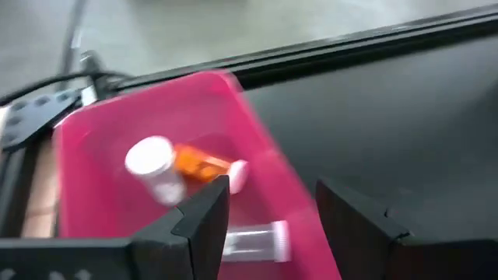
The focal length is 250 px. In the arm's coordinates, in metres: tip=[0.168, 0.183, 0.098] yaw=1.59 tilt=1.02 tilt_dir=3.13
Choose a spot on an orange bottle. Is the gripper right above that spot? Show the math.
Orange bottle: pixel (198, 162)
Where the gripper would land: (261, 241)
Offset right in the image ≈ -0.051 m
Offset up in the image ≈ 0.063 m
Image right, in the arm's axes = (cos(yaw), sin(yaw)) = (cos(1.59), sin(1.59)) = (-0.019, 1.000)
Image up, in the arm's axes = (-sin(yaw), cos(yaw)) = (-1.000, -0.019)
Move = offset right * image right + offset up * image up = -0.051 * (-0.019, 1.000) + 0.063 * (-1.000, -0.019) = (-0.062, -0.052) m
Goal = tip + move = (0.168, 0.183) + (-0.062, -0.052) = (0.106, 0.131) m
Length of the move = sqrt((-0.062)^2 + (-0.052)^2) = 0.081 m
Lined up (within 0.02 m)? 0.081 >= 0.02, so no
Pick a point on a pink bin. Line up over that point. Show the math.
Pink bin: pixel (256, 148)
Where the gripper would land: (261, 241)
Offset right in the image ≈ -0.004 m
Offset up in the image ≈ 0.057 m
Image right, in the arm's axes = (cos(yaw), sin(yaw)) = (cos(1.59), sin(1.59)) = (-0.019, 1.000)
Image up, in the arm's axes = (-sin(yaw), cos(yaw)) = (-1.000, -0.019)
Move = offset right * image right + offset up * image up = -0.004 * (-0.019, 1.000) + 0.057 * (-1.000, -0.019) = (-0.057, -0.005) m
Goal = tip + move = (0.168, 0.183) + (-0.057, -0.005) = (0.111, 0.178) m
Length of the move = sqrt((-0.057)^2 + (-0.005)^2) = 0.057 m
Already lined up (within 0.02 m)? 0.057 >= 0.02, so no
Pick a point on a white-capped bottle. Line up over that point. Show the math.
White-capped bottle: pixel (156, 168)
Where the gripper would land: (261, 241)
Offset right in the image ≈ -0.068 m
Offset up in the image ≈ 0.032 m
Image right, in the arm's axes = (cos(yaw), sin(yaw)) = (cos(1.59), sin(1.59)) = (-0.019, 1.000)
Image up, in the arm's axes = (-sin(yaw), cos(yaw)) = (-1.000, -0.019)
Move = offset right * image right + offset up * image up = -0.068 * (-0.019, 1.000) + 0.032 * (-1.000, -0.019) = (-0.031, -0.069) m
Goal = tip + move = (0.168, 0.183) + (-0.031, -0.069) = (0.137, 0.114) m
Length of the move = sqrt((-0.031)^2 + (-0.069)^2) = 0.076 m
Already lined up (within 0.02 m)? 0.076 >= 0.02, so no
